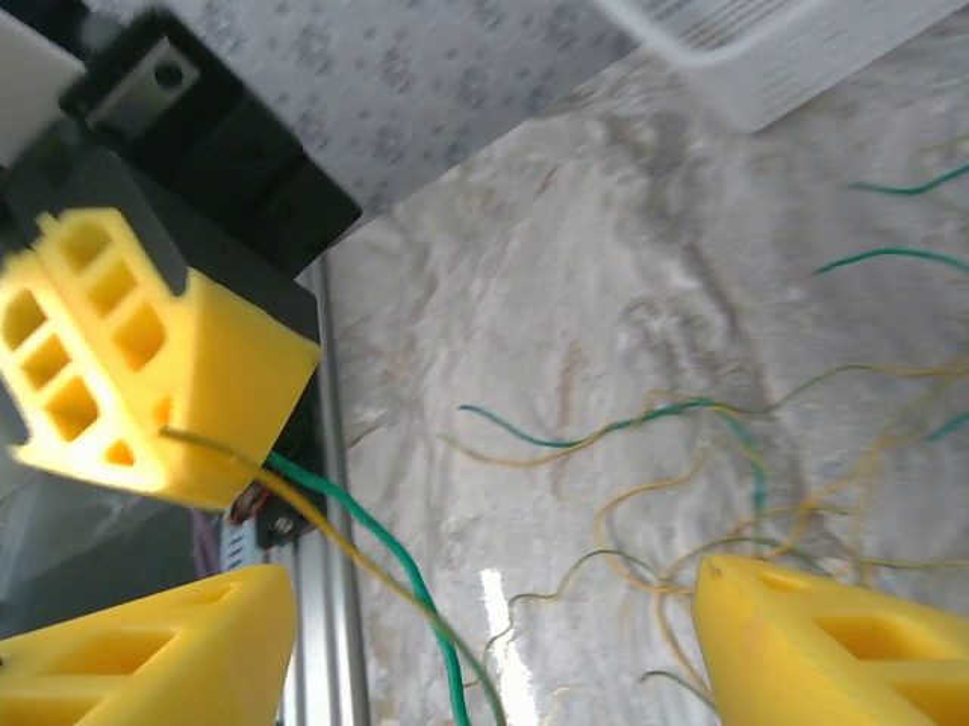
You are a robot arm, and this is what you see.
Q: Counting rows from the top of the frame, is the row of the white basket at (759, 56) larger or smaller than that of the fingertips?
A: Smaller
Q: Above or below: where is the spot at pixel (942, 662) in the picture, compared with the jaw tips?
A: Below
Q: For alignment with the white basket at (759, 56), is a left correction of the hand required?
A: No
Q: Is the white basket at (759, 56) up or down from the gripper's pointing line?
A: Up
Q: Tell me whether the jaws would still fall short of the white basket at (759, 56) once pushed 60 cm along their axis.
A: No
